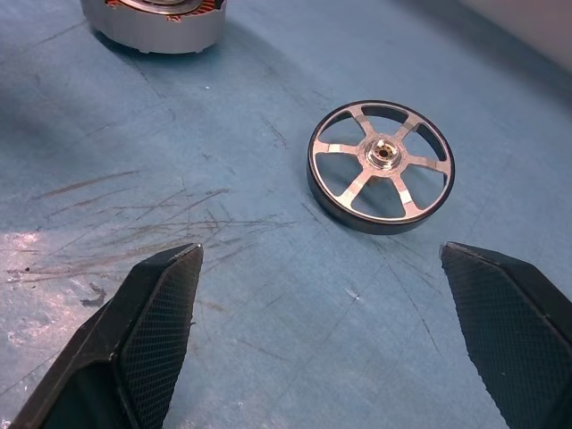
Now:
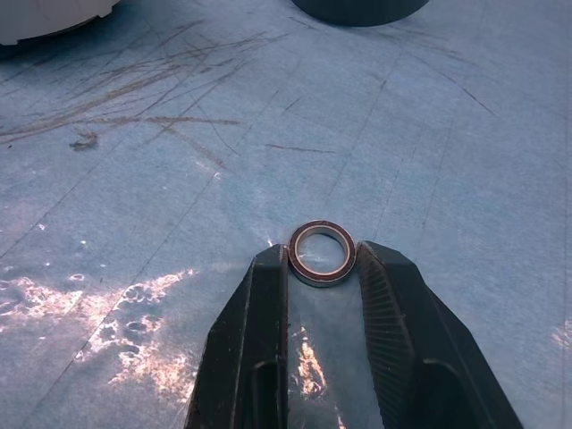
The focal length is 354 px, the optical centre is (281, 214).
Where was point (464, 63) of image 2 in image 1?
[432, 290]
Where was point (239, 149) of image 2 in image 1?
[215, 338]
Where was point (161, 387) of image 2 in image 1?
out of view
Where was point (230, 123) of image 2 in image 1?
[216, 309]
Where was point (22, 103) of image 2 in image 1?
[58, 242]
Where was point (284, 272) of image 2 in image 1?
on the gripper
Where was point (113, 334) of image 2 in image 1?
out of view
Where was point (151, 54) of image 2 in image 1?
[175, 217]
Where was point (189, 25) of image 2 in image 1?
[216, 192]
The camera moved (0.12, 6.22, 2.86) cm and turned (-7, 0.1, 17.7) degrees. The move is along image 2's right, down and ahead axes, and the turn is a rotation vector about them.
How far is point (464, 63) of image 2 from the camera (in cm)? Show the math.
Same point in image 1: (432, 290)
Lens distortion: small
Corrected for the turn = (432, 290) rotated by (7, -0.1, -17.7) degrees = (439, 198)
Disparity in y = 198 - 63 = 135 px
Pixels from centre = 198 - 214 = -16 px
Depth = (focal length · move down - pixels from centre · move ahead) / disparity = (354 · 6.22 - (-16) · 2.86) / 135 = (2201.88 - (-45.76)) / 135 = 2247.64 / 135 = 16.6 cm
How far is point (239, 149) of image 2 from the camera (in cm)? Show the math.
Same point in image 1: (215, 338)
Lens distortion: small
Corrected for the turn = (215, 338) rotated by (7, -0.1, -17.7) degrees = (250, 305)
Disparity in y = 305 - 149 = 156 px
Pixels from centre = 305 - 214 = 91 px
Depth = (focal length · move down - pixels from centre · move ahead) / disparity = (354 · 6.22 - 91 · 2.86) / 156 = (2201.88 - 260.26) / 156 = 1941.62 / 156 = 12.4 cm
